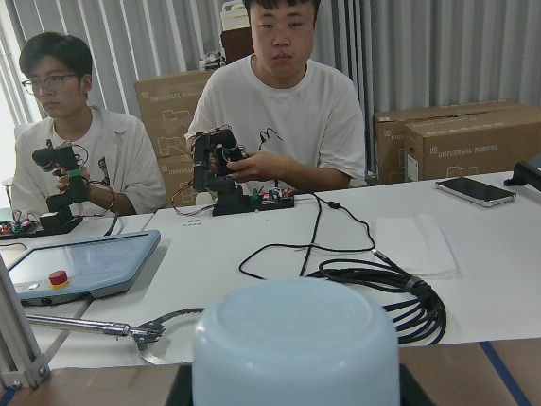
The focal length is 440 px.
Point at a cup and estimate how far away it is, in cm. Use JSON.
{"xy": [295, 365], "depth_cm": 10.4}
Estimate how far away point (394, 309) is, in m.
0.598
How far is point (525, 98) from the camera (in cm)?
311.1
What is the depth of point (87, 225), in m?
1.105
